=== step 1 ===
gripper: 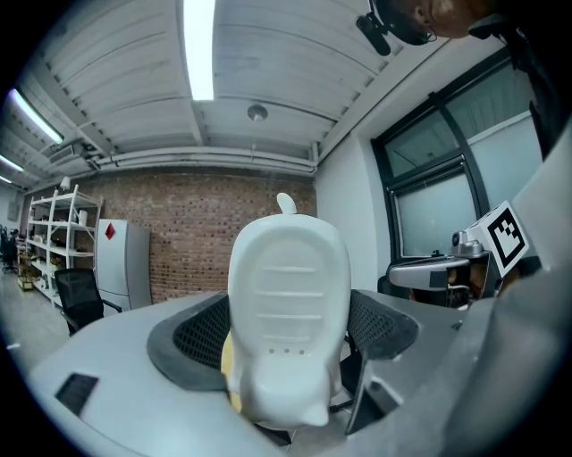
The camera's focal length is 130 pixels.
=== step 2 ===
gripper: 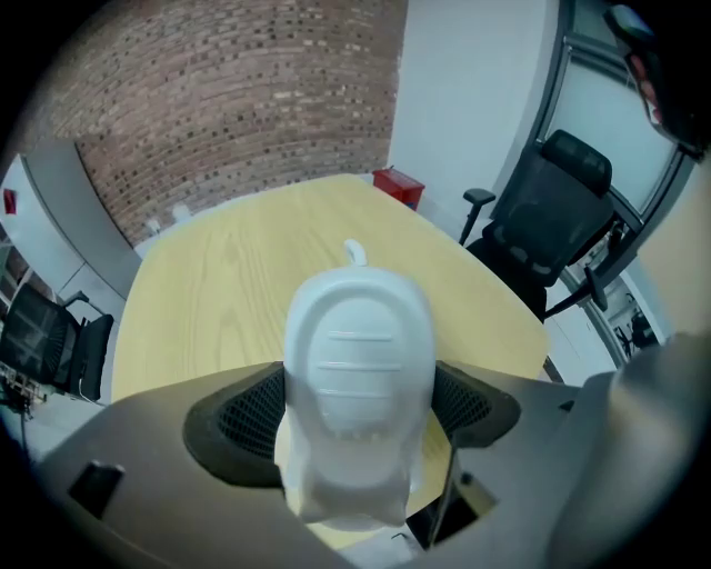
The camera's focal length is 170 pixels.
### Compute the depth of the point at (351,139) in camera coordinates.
1.20 m

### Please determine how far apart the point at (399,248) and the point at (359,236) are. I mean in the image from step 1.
0.44 m

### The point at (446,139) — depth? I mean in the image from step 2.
0.90 m

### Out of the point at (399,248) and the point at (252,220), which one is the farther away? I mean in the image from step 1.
the point at (252,220)

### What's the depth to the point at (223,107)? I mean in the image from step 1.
1.17 m

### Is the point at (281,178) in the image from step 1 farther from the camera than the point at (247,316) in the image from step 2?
yes

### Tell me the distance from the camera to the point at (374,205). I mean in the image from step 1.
1.21 m

